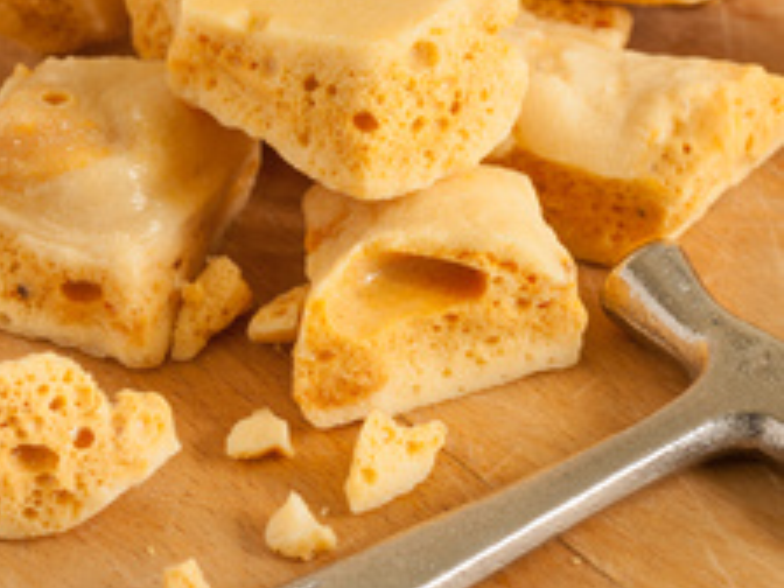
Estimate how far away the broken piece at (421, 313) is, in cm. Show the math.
Endpoints: (299, 320), (587, 319)
True size ~ 4.2 cm
Apparent size = sqrt((587 - 299)**2 + (320 - 319)**2) = 288 px
Focal length ~ 3080 px
Distance = focal length * true size / apparent size = 3080 * 4.2 / 288 = 44.9 cm
